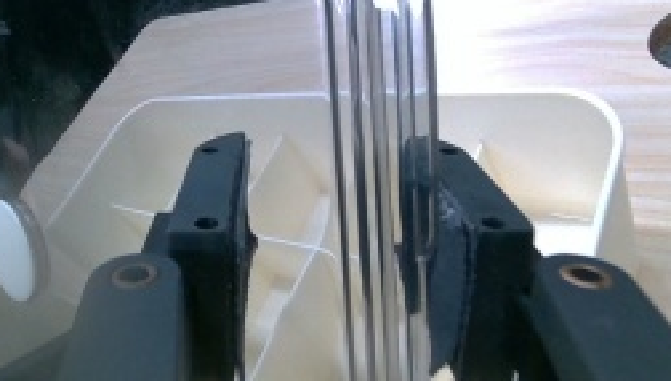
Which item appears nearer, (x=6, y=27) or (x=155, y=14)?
(x=155, y=14)

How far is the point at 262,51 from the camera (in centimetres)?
15.3

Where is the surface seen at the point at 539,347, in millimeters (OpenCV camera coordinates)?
(24, 18, 73)

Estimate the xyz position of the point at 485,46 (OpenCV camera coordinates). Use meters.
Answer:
(0.091, -0.088, 0.358)

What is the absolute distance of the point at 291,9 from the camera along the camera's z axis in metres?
0.14

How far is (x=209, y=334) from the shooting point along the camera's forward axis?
0.08 m

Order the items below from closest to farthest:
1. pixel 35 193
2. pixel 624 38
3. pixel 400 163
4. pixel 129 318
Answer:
pixel 129 318
pixel 400 163
pixel 35 193
pixel 624 38

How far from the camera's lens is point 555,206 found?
0.26 m

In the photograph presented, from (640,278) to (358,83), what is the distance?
0.20 m

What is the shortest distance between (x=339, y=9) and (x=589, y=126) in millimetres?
159

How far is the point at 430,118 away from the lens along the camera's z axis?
86mm

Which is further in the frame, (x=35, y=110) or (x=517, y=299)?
(x=35, y=110)

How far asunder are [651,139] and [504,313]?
0.750ft

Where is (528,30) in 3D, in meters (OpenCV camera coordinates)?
(0.113, -0.095, 0.348)

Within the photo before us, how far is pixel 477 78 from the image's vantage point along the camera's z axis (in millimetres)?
345

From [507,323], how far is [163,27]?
0.13m

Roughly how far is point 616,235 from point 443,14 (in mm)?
240

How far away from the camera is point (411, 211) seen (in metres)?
0.09

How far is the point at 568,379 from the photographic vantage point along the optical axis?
0.06 meters

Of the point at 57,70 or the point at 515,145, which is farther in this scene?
the point at 515,145

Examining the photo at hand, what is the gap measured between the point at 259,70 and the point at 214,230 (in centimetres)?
9.1

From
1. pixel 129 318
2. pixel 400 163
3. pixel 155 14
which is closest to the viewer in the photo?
pixel 129 318

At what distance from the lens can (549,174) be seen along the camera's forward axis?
0.25m
